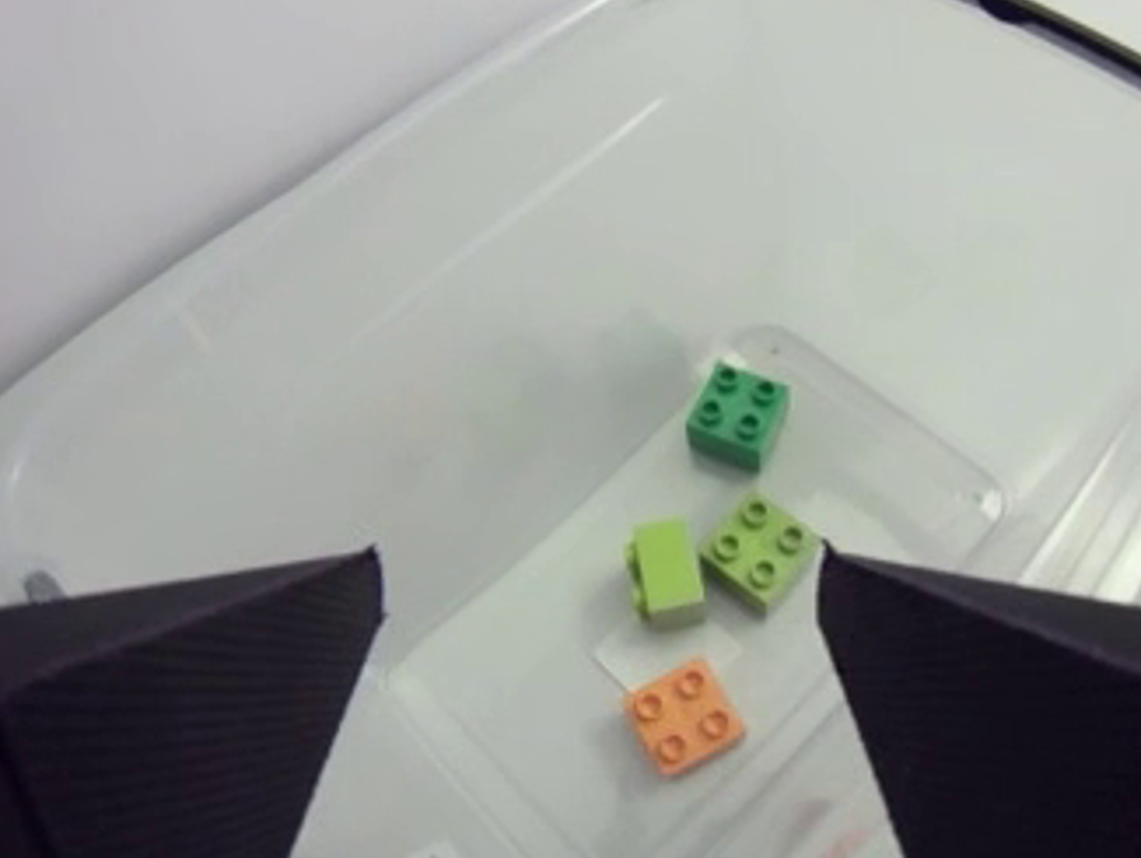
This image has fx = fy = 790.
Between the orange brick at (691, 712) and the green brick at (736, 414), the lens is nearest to the orange brick.
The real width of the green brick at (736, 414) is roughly 3.7 centimetres.
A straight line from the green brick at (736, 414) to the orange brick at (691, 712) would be 11.5 centimetres long.
